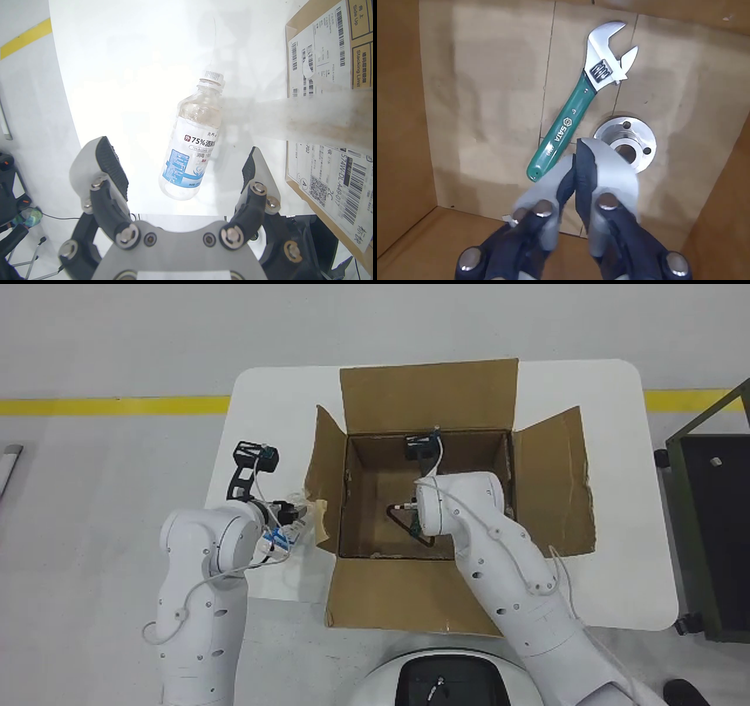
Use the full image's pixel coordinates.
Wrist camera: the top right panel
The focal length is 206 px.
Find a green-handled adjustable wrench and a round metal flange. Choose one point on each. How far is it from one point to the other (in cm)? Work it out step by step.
Green-handled adjustable wrench: pixel (578, 108), depth ≈ 17.4 cm
Round metal flange: pixel (627, 142), depth ≈ 16.5 cm
Gap across the image ≈ 4.9 cm
Depth gap = 17.4 − 16.5 = 0.9 cm
Total distance = √(gap across the image² + depth gap²) = √(4.9² + 0.9²) = 5.0 cm
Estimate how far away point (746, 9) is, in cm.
9.9
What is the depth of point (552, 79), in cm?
17.4
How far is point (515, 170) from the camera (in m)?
0.215
